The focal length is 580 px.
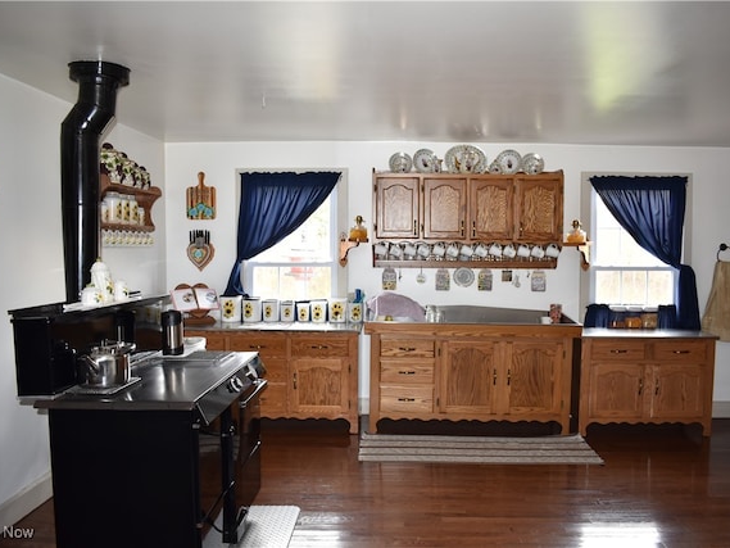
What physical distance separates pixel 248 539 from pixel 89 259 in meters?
1.71

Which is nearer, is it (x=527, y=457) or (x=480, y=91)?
(x=480, y=91)

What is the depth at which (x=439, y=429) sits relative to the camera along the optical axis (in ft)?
16.0

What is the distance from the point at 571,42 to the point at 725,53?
2.51ft

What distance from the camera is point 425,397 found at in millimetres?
4751

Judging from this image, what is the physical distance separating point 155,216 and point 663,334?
4507mm

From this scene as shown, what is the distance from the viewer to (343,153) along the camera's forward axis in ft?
17.4

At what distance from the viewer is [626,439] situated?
4684 mm

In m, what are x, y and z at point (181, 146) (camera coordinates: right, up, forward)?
(-1.69, 1.17, 5.37)

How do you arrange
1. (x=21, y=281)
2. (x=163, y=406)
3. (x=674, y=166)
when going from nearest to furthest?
1. (x=163, y=406)
2. (x=21, y=281)
3. (x=674, y=166)

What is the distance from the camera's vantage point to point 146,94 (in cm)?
364

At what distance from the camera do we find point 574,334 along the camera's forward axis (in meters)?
4.69

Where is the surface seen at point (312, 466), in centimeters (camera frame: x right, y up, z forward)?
(-37, -136, 410)

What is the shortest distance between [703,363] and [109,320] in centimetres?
449

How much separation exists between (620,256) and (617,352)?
1.08 meters

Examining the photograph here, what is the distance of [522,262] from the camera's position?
5.21 m

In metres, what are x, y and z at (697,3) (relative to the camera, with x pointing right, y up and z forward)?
(1.26, 1.03, 2.17)

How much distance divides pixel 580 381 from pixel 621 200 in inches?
67.9

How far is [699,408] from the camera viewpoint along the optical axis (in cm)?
472

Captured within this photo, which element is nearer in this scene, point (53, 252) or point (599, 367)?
point (53, 252)

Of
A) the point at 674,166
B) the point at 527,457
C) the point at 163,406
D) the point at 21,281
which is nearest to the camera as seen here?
the point at 163,406

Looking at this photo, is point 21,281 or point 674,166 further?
point 674,166

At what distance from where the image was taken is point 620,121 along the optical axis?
13.9 ft
